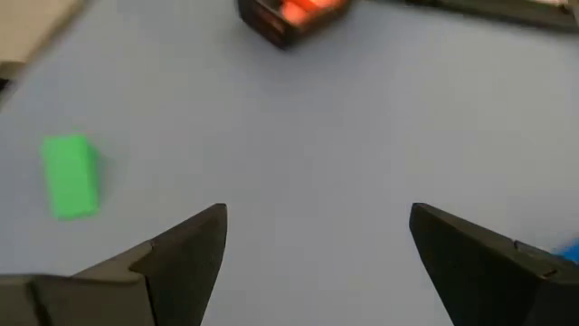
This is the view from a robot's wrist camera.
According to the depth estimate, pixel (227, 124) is 28.3 cm from the camera.
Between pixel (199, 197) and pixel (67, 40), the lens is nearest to pixel (199, 197).
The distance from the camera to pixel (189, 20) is 35.2 cm.
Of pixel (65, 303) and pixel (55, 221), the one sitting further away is pixel (55, 221).
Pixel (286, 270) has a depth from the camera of 22.2 cm.
